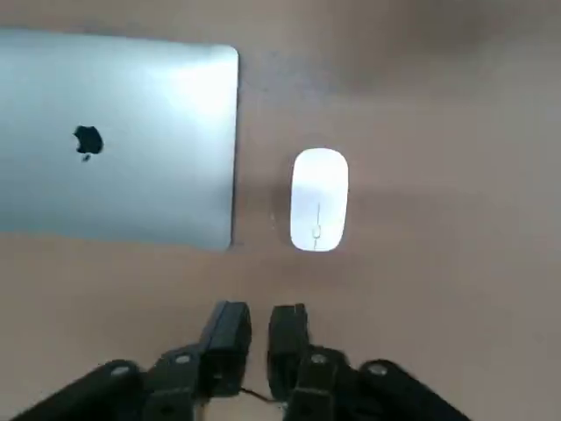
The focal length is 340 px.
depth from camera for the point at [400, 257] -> Depth: 38.6 cm.
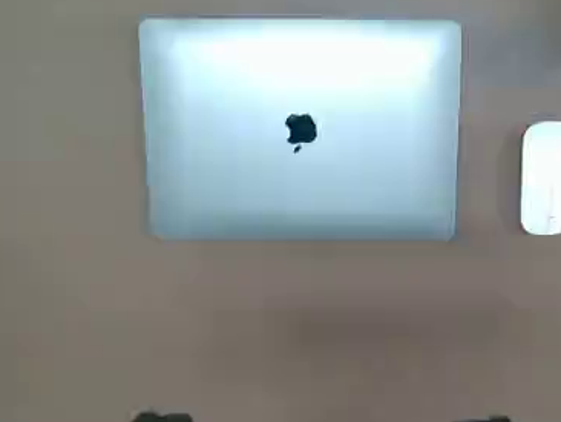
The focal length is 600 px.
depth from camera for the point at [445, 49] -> Depth: 55.4 cm.
